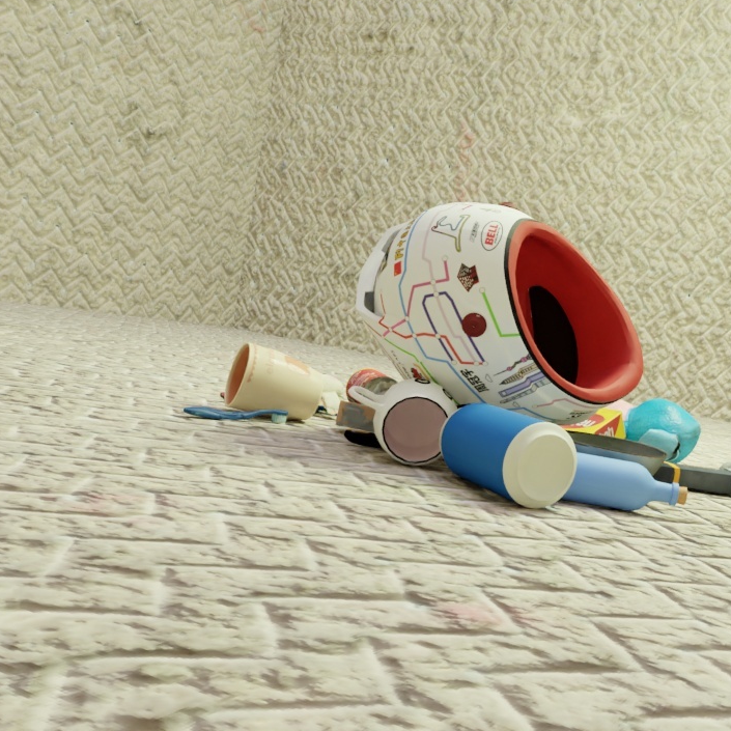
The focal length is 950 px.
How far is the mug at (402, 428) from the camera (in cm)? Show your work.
Opposite edges: (353, 400), (454, 401)
Actual size: about 10.6 cm
Apparent size = sqrt((454 - 353)^2 + (401 - 400)^2) = 101 px
Distance = focal length * actual size / apparent size = 950 * 10.6 / 101 = 99.7 cm
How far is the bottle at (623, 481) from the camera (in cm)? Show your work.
Opposite edges: (574, 478), (683, 498)
Actual size: about 10.9 cm
Apparent size = sqrt((683 - 574)^2 + (498 - 478)^2) = 111 px
Distance = focal length * actual size / apparent size = 950 * 10.9 / 111 = 93.3 cm
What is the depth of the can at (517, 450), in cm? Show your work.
Opposite edges: (440, 435), (575, 475)
Actual size: about 13.4 cm
Apparent size = sqrt((575 - 440)^2 + (475 - 435)^2) = 141 px
Distance = focal length * actual size / apparent size = 950 * 13.4 / 141 = 90.3 cm
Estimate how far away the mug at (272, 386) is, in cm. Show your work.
Opposite edges: (229, 373), (321, 395)
Actual size: about 12.0 cm
Apparent size = sqrt((321 - 229)^2 + (395 - 373)^2) = 95 px
Distance = focal length * actual size / apparent size = 950 * 12.0 / 95 = 120.0 cm
